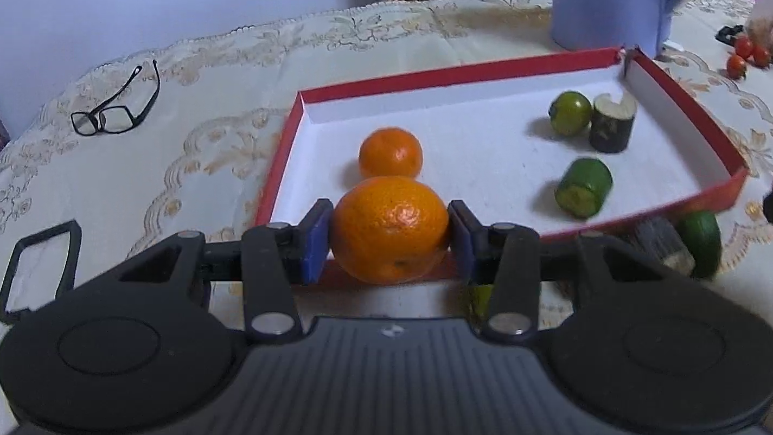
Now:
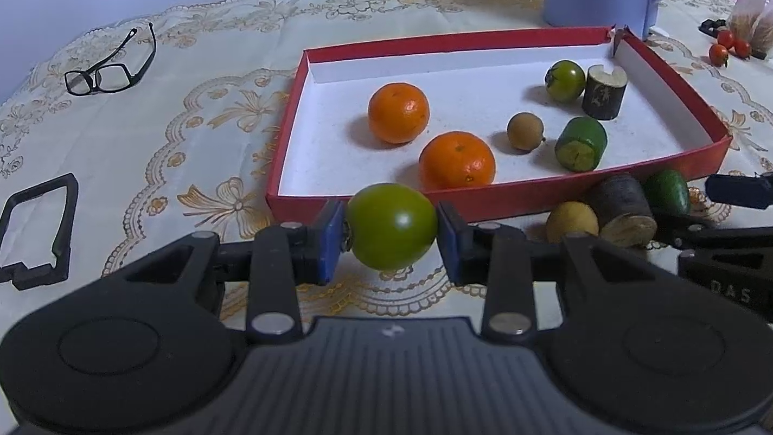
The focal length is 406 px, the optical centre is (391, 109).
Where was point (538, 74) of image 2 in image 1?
[542, 106]
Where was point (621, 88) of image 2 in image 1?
[629, 119]
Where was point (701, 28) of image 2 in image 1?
[717, 36]
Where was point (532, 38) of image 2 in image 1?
[536, 66]
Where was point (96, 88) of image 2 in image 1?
[101, 129]
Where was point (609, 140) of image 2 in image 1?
[615, 179]
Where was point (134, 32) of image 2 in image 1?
[139, 69]
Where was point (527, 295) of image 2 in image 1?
on the gripper
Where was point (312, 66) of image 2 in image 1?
[307, 107]
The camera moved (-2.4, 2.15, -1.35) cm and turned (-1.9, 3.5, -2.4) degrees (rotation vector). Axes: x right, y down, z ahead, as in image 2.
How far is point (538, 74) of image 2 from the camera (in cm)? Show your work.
Match in image 1: (542, 106)
Lens distortion: too large to triangulate
Depth: about 35.6 cm
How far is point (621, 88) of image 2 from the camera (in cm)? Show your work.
Match in image 1: (629, 119)
Lens distortion: too large to triangulate
Depth: about 27.6 cm
